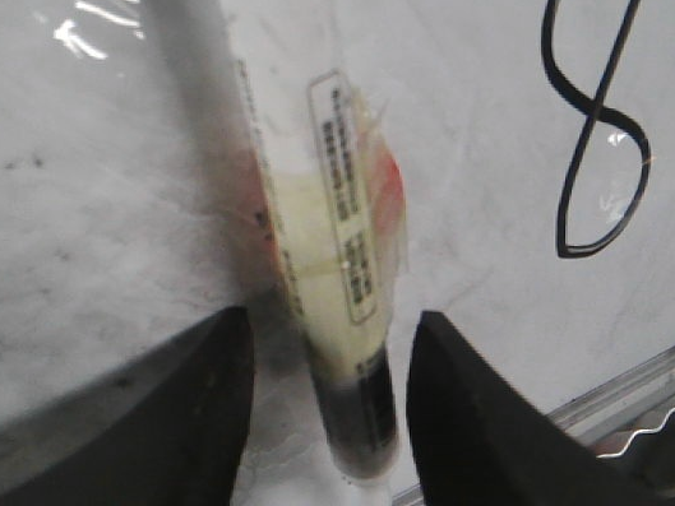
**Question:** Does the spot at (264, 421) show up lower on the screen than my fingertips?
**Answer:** Yes.

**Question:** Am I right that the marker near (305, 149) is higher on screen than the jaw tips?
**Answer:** Yes.

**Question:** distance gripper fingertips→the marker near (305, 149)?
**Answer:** 4.5 cm.

